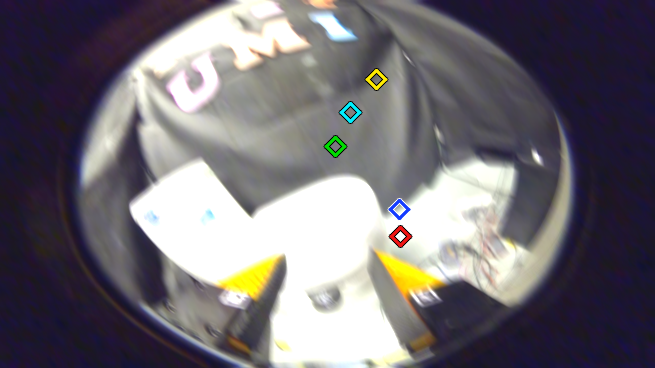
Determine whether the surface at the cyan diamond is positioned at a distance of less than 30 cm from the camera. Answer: No
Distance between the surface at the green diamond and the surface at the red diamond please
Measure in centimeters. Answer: Approximately 52.8 cm
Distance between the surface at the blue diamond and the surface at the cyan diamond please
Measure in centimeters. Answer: Approximately 59.4 cm
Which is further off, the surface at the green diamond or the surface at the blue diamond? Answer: The surface at the blue diamond
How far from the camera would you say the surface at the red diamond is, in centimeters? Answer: Approximately 65.8 cm
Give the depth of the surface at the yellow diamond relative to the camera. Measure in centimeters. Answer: Approximately 61.4 cm
